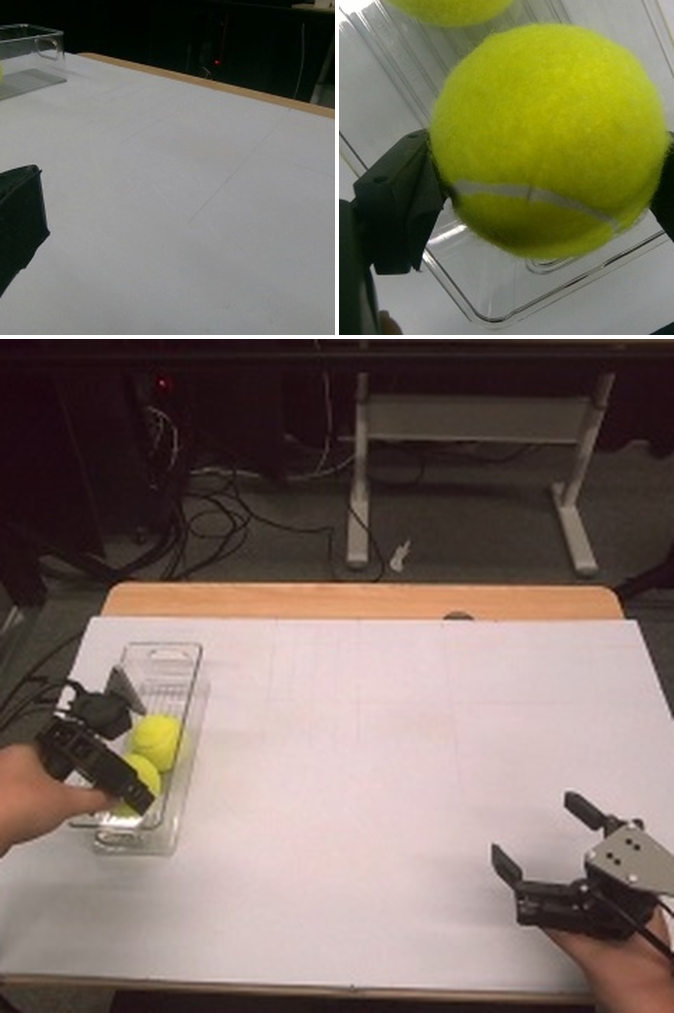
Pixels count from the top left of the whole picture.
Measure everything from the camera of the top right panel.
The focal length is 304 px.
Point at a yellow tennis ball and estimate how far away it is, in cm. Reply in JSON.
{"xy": [550, 140], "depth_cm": 5.8}
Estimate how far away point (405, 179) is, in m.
0.076
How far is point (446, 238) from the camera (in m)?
0.177
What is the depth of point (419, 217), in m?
0.082
